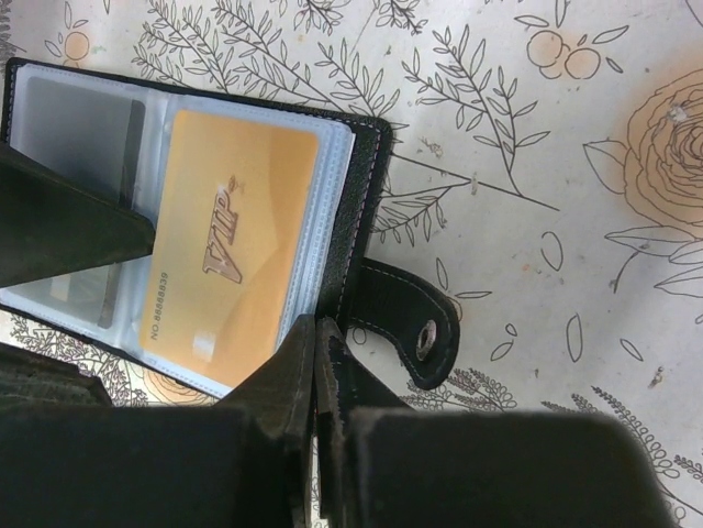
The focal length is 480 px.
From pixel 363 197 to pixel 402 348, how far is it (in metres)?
0.046

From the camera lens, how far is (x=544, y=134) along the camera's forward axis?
0.133 m

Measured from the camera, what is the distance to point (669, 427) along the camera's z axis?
12.8cm

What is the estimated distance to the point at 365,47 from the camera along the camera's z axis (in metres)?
0.146

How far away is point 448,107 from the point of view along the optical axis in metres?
0.140

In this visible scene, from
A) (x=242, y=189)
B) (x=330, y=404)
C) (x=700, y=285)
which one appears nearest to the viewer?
(x=330, y=404)

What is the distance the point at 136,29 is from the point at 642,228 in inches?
7.01

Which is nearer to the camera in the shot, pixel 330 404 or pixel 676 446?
pixel 330 404

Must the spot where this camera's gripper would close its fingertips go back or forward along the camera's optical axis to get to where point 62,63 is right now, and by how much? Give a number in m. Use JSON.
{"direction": "forward", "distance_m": 0.033}

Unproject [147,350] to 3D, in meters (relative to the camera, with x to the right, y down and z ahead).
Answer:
(-0.074, 0.031, 0.167)

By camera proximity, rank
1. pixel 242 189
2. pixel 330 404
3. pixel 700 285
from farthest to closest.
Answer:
pixel 242 189 → pixel 700 285 → pixel 330 404

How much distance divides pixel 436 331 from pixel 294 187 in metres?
0.060

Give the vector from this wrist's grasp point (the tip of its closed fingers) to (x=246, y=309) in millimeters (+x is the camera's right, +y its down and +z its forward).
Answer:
(-23, -5, 3)

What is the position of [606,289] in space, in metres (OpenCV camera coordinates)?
(0.068, 0.007, 0.130)

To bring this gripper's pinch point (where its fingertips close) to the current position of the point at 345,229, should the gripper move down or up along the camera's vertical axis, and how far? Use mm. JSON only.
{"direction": "up", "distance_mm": 30}

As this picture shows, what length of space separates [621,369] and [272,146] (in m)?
0.116

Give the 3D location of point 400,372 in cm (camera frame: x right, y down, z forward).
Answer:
(1.5, 3.4, 14.8)

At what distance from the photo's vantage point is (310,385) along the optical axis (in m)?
0.090

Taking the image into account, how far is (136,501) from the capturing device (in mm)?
29

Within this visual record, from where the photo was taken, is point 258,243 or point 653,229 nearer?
point 653,229

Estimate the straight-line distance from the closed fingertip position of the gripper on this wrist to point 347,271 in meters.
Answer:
0.021

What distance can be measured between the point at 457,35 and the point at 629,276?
0.081 m

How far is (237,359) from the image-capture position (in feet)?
0.508

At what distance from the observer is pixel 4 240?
15.1 centimetres

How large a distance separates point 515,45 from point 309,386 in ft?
0.354

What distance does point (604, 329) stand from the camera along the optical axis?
0.431ft

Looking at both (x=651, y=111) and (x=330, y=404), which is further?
(x=651, y=111)
